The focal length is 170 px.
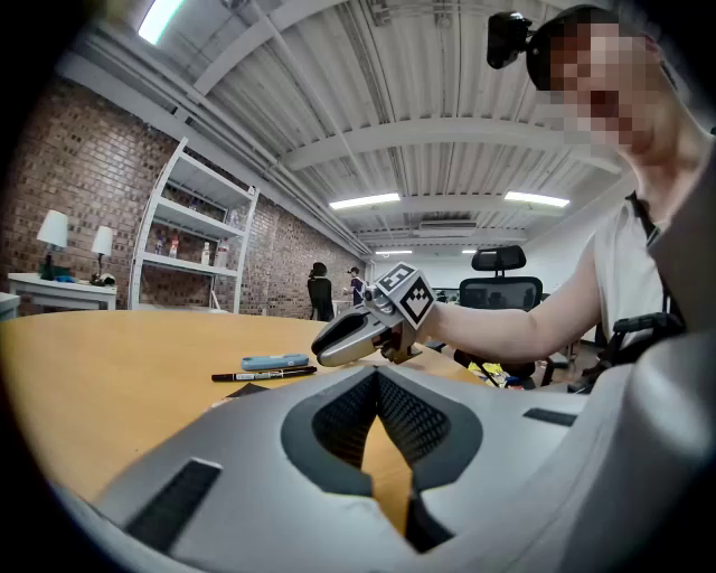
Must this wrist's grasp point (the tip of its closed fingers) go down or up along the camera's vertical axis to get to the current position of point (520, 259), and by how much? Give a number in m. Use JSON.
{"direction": "up", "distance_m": 0.191}

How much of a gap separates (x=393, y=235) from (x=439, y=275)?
70.50 inches

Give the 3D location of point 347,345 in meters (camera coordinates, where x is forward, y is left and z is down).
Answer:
(0.213, 0.030, 0.084)

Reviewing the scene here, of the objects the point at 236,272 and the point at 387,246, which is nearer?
the point at 236,272

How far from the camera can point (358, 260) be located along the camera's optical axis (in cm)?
546.6

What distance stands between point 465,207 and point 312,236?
3201 millimetres

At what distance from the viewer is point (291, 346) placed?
12.87 inches

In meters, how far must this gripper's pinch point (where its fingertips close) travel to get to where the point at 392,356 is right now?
0.17

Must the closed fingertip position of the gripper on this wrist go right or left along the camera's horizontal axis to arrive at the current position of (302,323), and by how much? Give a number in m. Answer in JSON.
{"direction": "left", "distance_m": 0.268}

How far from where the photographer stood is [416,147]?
1.98m

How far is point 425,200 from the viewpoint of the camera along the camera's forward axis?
10.092 ft

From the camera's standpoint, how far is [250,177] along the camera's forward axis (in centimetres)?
190.5

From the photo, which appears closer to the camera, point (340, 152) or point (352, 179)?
point (340, 152)

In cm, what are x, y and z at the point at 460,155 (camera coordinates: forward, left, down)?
(197.5, -131.6, -186.5)

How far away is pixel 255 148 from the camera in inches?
59.03

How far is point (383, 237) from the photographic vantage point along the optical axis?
4.85m

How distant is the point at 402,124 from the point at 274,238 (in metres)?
2.44

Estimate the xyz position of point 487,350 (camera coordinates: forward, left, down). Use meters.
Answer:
(0.265, -0.215, 0.128)

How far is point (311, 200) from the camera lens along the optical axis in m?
2.83

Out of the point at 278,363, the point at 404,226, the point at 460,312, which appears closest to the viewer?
the point at 278,363

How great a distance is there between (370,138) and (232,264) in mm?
2330

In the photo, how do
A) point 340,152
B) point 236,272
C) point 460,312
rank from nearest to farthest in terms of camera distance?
point 460,312
point 236,272
point 340,152

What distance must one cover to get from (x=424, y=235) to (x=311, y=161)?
11.102 ft

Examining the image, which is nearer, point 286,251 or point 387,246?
point 286,251

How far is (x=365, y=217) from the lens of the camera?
13.502ft

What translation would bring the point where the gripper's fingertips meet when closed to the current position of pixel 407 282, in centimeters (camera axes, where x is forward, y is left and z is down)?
(11.6, -4.2, -5.2)

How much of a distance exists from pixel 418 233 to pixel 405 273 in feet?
14.34
